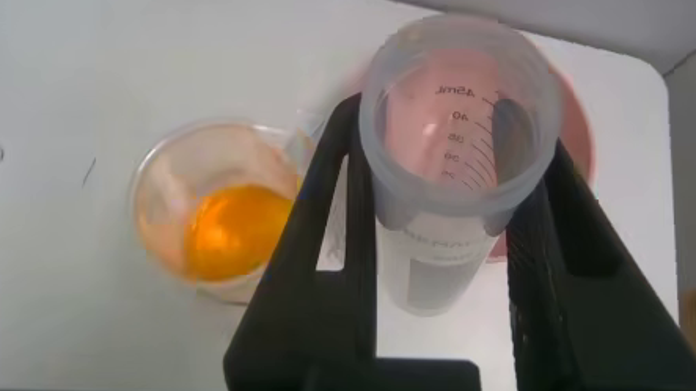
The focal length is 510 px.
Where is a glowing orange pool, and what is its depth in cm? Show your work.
Pixel: (234, 233)
Edges: (211, 281), (253, 184)
Apparent size = √((253 - 211)² + (281 - 184)²) = 106 px
Real size ≈ 6.5 cm
Distance from the camera = focal length × real size / apparent size = 510 × 6.5 / 106 = 31.3 cm
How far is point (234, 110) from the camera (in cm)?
36.0
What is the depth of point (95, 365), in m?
0.287
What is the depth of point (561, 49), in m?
0.417
